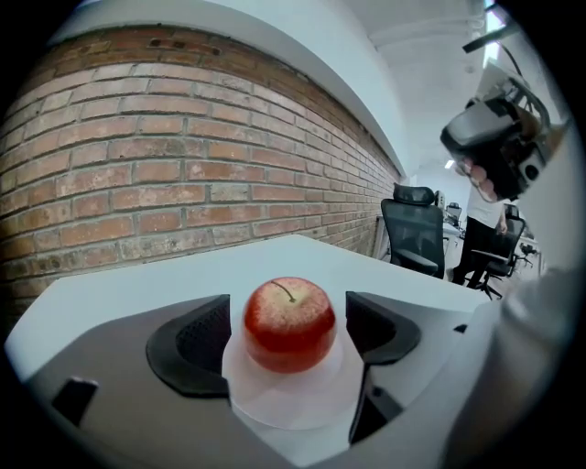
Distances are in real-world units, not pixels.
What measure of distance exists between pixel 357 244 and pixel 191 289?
1.09 metres

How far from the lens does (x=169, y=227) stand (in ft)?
0.87

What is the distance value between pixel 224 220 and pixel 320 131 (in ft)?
1.82

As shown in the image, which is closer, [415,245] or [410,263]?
[410,263]

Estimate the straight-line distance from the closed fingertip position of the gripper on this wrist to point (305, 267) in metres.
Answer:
0.19

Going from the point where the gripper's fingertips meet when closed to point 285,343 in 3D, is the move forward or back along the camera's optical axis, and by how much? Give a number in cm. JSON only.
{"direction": "back", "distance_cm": 4.3}

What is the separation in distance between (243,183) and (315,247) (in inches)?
11.08

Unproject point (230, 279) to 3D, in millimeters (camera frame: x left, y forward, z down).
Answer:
(116, 237, 90)

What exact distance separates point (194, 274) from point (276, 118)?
511 millimetres

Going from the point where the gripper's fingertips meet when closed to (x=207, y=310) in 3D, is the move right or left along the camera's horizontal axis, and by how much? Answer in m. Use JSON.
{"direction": "left", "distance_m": 0.060}

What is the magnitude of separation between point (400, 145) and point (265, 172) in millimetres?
1934

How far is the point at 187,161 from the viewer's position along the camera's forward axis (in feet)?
0.86

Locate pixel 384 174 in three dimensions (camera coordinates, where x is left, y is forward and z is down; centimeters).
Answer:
(-102.8, 132.3, -64.7)

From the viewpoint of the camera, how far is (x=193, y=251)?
12.27 inches

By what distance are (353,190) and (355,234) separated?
0.33 meters

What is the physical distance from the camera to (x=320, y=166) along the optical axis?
1.894ft

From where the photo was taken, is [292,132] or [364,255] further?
[364,255]

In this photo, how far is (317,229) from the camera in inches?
25.14

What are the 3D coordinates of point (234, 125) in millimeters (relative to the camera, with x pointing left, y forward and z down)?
(161, 313, -296)

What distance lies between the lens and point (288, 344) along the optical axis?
2.62 inches

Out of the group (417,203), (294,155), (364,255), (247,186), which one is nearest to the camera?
(247,186)

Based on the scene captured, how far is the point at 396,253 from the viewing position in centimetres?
49.4

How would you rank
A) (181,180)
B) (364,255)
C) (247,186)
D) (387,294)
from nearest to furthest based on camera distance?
(387,294)
(181,180)
(247,186)
(364,255)

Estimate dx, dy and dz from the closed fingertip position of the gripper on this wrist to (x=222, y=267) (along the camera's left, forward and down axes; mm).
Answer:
(160, 164, 24)

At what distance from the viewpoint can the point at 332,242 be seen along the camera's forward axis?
763 mm

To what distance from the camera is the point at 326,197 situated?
0.64 m

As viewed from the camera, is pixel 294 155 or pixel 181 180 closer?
pixel 181 180
